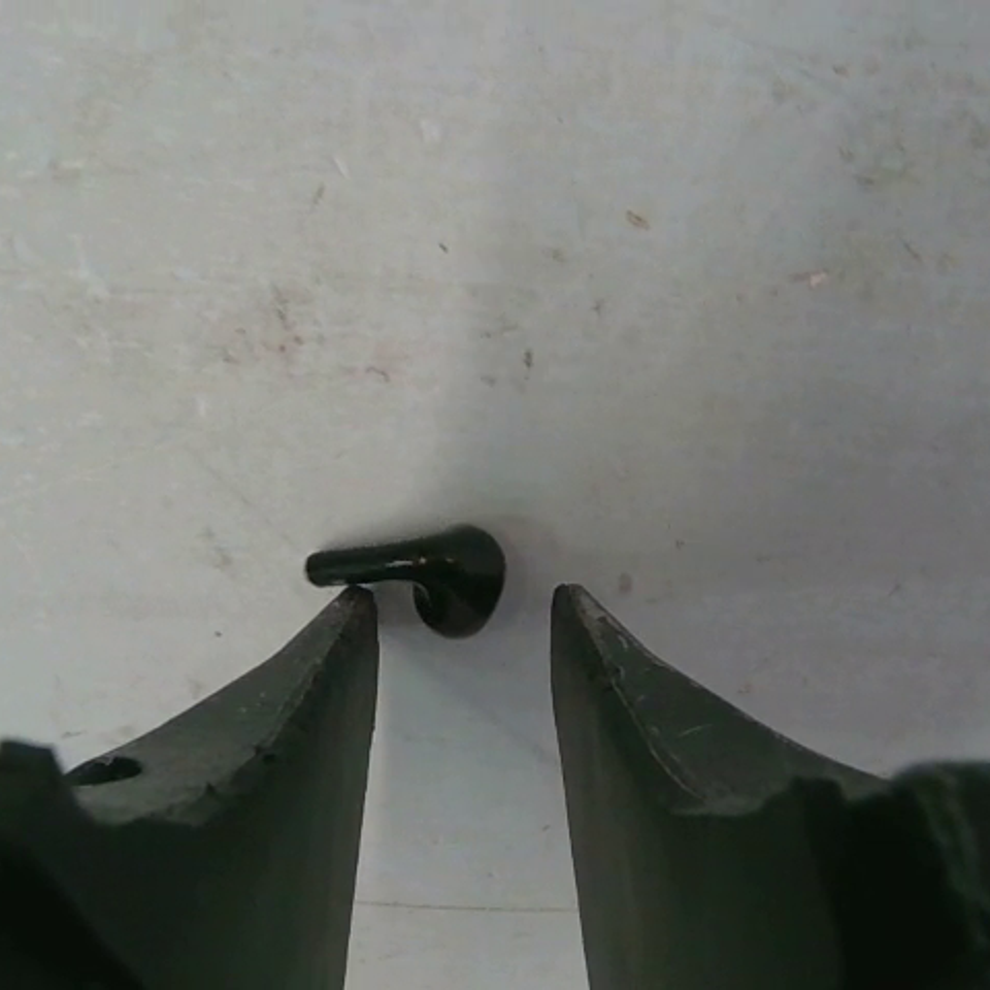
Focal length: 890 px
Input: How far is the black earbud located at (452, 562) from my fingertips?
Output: 0.009 meters
